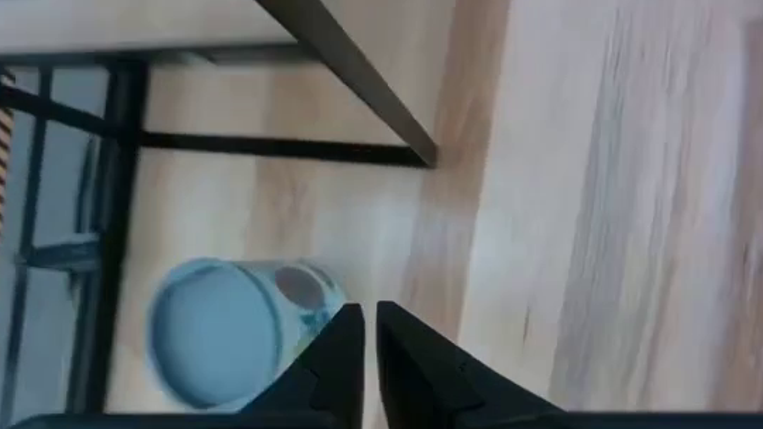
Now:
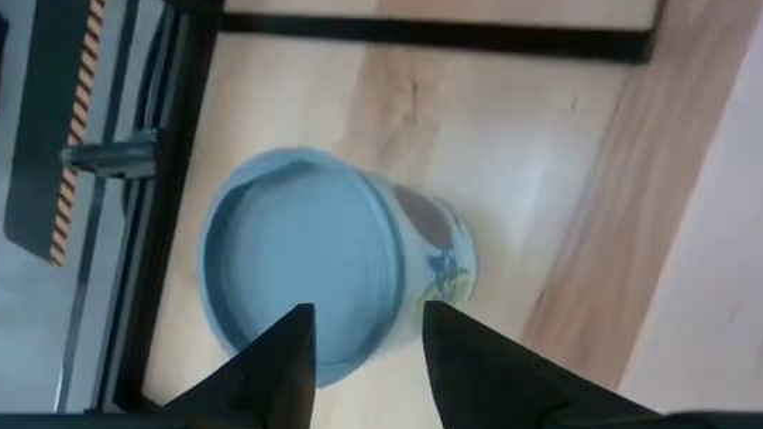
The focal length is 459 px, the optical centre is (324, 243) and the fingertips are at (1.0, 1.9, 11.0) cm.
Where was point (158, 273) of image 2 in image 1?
[105, 342]
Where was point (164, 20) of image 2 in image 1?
[90, 137]
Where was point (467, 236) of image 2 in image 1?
[340, 287]
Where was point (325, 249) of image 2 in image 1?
[231, 321]
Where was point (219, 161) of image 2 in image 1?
[152, 255]
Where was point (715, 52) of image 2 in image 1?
[470, 161]
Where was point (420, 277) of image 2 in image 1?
[295, 333]
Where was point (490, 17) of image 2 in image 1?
[339, 138]
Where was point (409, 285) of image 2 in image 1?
[286, 342]
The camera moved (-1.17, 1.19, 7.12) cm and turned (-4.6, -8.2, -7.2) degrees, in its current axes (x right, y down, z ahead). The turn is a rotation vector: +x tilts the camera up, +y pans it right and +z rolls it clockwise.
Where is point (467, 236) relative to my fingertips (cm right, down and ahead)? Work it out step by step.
In image 1: (340, 287)
Lens distortion: small
Corrected for the turn = (340, 287) rotated by (4.6, 8.2, 7.2) degrees = (403, 256)
Disparity in x = 403 - 467 = -64 px
Pixels from centre = 403 - 324 = 79 px
Depth = (focal length * move right - pixels from centre * move ahead) / disparity = (459 * (-1.17) - 79 * 7.12) / (-64) = (-537.03 - 562.48) / (-64) = -1099.51 / (-64) = 17.2 cm
Right of the camera = (x - centre x) * depth / focal length = (467 - 324) * 17.2 / 459 = 5.4 cm
Down from the camera = (y - centre y) * depth / focal length = (236 - 243) * 17.2 / 459 = -0.3 cm
Offset = (right, down, depth) - fingertips = (5.4, -0.3, 17.2) - (1.0, 1.9, 11.0) = (4.4, -2.2, 6.2) cm
Would closing now pinch that exact spot? no
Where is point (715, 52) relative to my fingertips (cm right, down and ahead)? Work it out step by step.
In image 1: (470, 161)
Lens distortion: small
Corrected for the turn = (470, 161) rotated by (4.6, 8.2, 7.2) degrees = (562, 141)
Disparity in x = 562 - 715 = -153 px
Pixels from centre = 562 - 324 = 238 px
Depth = (focal length * move right - pixels from centre * move ahead) / disparity = (459 * (-1.17) - 238 * 7.12) / (-153) = (-537.03 - 1694.56) / (-153) = -2231.59 / (-153) = 14.6 cm
Right of the camera ~ 12.6 cm
Down from the camera ~ -6.1 cm
Offset = (right, down, depth) - fingertips = (12.6, -6.1, 14.6) - (1.0, 1.9, 11.0) = (11.6, -8.0, 3.6) cm
Would closing now pinch that exact spot? no
